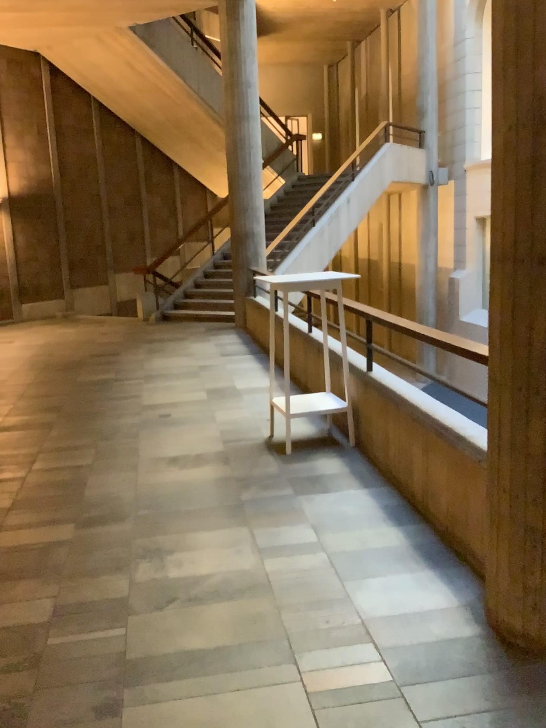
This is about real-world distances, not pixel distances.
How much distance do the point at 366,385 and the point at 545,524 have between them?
2.31 m

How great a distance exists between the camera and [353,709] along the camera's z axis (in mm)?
2226

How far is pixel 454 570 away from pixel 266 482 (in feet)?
4.59

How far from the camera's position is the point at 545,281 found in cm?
223

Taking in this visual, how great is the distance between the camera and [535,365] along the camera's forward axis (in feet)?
7.51

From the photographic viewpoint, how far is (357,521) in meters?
3.59

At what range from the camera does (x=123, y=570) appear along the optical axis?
3.16m

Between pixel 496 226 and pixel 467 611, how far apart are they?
1.49 meters

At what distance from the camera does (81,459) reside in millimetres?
4685

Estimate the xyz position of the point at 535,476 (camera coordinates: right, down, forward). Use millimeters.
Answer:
(890, 380, 2366)

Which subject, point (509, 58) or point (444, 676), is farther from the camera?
point (444, 676)

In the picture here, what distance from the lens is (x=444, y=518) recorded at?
3.36 m

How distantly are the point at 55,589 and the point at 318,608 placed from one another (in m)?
1.14

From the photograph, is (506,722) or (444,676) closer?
(506,722)

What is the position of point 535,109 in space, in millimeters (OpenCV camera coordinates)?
(817, -791, 2145)

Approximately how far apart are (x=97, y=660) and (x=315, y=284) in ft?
9.38

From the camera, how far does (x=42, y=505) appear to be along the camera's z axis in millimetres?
3950

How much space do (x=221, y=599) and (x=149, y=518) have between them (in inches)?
37.4

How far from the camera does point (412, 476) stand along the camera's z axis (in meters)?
3.83

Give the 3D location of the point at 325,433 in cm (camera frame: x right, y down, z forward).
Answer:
(36, 49, 486)
